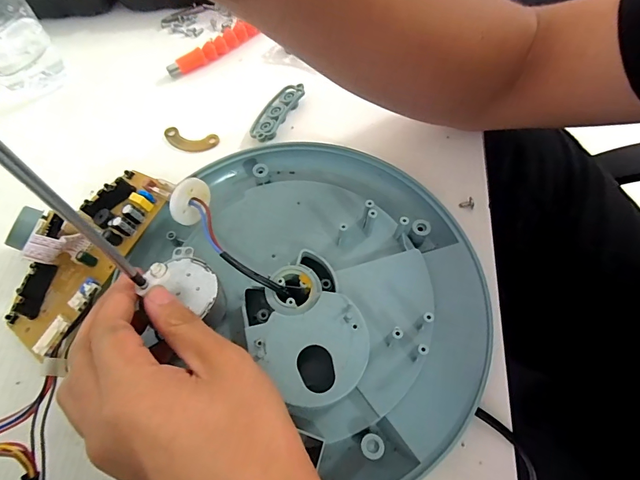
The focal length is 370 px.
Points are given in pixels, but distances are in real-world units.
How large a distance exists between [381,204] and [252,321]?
133mm

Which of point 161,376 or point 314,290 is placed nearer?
point 161,376

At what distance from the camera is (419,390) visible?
226mm

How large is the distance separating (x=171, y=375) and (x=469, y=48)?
244mm

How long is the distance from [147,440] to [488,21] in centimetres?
28.9

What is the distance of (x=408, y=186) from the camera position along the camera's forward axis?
0.286m

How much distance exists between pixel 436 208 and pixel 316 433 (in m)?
0.170

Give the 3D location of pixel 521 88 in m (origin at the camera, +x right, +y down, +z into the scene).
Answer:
(0.133, -0.101, 0.264)

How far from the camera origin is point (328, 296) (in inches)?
9.13

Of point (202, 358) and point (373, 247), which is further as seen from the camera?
point (373, 247)

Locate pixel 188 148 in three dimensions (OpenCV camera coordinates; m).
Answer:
(-0.118, -0.081, 0.323)

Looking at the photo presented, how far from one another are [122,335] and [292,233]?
0.437ft

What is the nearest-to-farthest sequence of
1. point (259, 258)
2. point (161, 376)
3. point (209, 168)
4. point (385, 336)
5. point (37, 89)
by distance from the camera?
1. point (161, 376)
2. point (385, 336)
3. point (259, 258)
4. point (209, 168)
5. point (37, 89)

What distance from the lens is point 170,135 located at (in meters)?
0.327

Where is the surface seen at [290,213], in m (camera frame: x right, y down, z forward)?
(-0.023, -0.020, 0.273)

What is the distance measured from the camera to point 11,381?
23.5 cm

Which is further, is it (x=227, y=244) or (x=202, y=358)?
(x=227, y=244)

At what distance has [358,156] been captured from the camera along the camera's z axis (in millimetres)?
295

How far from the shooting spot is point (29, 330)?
23.9 cm

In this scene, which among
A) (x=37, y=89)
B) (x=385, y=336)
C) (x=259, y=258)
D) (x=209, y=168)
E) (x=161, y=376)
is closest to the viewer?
(x=161, y=376)

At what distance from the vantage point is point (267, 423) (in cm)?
16.5

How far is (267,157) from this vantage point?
30.0 cm

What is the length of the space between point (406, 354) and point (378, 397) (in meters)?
0.030
